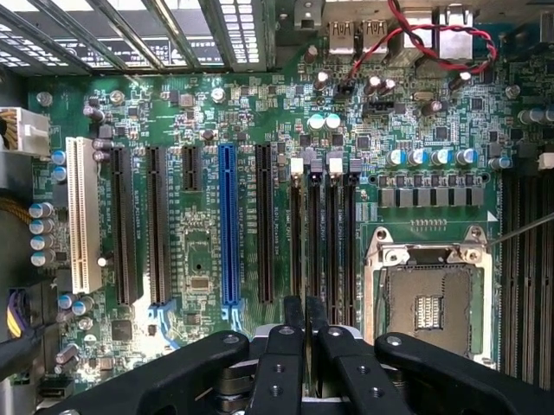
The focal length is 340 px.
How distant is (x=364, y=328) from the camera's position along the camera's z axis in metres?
0.202

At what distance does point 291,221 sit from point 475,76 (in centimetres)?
13.7

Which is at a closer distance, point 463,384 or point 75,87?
point 463,384

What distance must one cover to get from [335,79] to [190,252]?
0.132 metres

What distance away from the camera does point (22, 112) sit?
0.175 meters

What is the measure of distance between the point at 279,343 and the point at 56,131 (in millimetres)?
182

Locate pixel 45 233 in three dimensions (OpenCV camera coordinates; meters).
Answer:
(-0.135, 0.013, 0.197)

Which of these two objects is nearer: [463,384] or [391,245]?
[463,384]

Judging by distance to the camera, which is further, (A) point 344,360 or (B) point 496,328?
(B) point 496,328

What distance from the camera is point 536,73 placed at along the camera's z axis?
198 millimetres

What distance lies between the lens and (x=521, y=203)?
19.9 cm

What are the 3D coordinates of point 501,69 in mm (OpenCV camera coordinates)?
(132, -83, 197)

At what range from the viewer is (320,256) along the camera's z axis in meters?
0.199

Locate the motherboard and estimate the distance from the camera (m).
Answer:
(199, 130), 0.198 m

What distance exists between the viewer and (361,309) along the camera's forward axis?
0.664 feet

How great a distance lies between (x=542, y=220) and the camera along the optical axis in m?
0.159

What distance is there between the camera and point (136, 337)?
20.4cm

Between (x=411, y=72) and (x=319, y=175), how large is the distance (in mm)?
83
